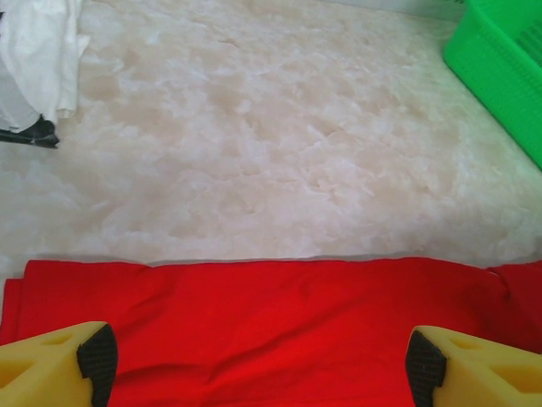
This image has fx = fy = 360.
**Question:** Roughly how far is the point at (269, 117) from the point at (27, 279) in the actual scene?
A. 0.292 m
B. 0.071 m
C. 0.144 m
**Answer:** A

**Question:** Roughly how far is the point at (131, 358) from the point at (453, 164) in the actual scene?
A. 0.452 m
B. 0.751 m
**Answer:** A

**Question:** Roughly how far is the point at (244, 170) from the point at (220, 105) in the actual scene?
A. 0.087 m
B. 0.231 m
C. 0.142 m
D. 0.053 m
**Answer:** A

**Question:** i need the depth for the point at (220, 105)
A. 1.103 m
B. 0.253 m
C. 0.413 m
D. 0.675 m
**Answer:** C

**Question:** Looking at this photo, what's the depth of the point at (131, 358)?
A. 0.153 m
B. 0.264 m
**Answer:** B

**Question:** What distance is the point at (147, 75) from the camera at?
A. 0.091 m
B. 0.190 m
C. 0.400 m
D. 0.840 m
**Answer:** C

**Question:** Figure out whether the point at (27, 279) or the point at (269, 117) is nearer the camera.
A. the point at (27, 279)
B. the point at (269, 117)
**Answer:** A

